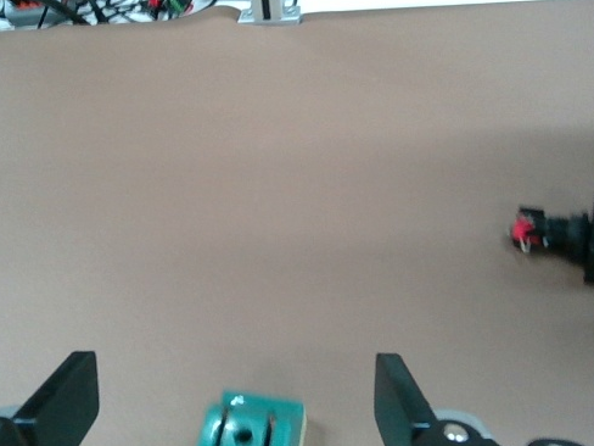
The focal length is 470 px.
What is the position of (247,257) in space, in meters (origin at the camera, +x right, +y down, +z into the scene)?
(-0.036, 0.025, 0.345)

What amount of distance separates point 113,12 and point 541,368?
2.277 feet

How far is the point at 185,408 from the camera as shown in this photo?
274 millimetres

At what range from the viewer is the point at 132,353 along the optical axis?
298 millimetres

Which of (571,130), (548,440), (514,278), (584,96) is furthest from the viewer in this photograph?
(584,96)

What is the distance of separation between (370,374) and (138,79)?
16.48 inches

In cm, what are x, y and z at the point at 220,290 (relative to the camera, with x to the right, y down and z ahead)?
(-5.3, 4.7, 32.7)

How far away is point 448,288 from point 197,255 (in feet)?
0.581

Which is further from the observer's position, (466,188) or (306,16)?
(306,16)

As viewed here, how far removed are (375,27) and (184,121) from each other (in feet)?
0.887

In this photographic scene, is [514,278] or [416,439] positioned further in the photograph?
[514,278]

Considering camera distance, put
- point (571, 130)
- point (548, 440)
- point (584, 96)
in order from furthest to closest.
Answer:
point (584, 96)
point (571, 130)
point (548, 440)

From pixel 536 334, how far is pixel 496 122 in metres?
0.212

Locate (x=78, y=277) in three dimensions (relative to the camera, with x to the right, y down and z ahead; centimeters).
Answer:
(-16.2, 4.0, 34.1)

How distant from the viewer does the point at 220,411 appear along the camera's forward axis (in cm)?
22.6

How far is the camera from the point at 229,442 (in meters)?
0.215

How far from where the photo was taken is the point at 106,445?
0.262 meters

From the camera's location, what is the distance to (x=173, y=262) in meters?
0.345

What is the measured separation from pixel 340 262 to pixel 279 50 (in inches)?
12.42

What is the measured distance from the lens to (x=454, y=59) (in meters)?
0.509

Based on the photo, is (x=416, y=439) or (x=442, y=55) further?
(x=442, y=55)

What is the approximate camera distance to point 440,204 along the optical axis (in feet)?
1.214

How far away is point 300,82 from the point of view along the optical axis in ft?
1.636
